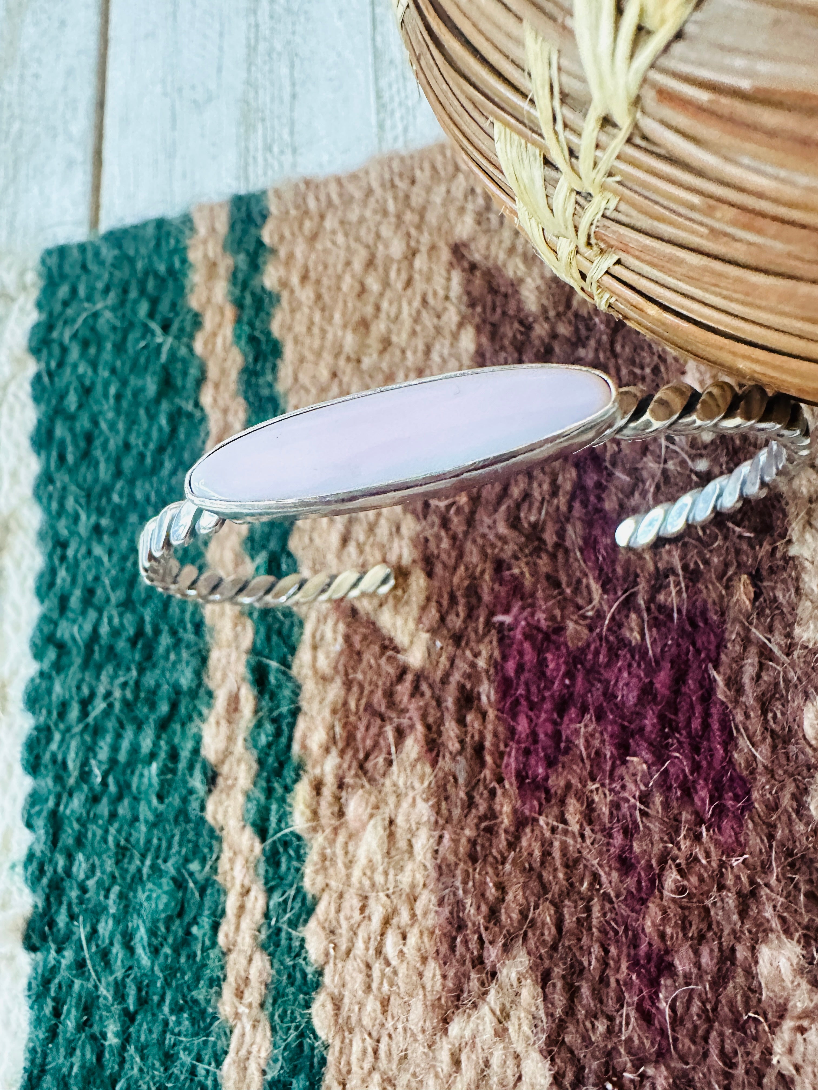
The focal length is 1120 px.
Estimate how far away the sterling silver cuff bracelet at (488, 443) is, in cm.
9.8
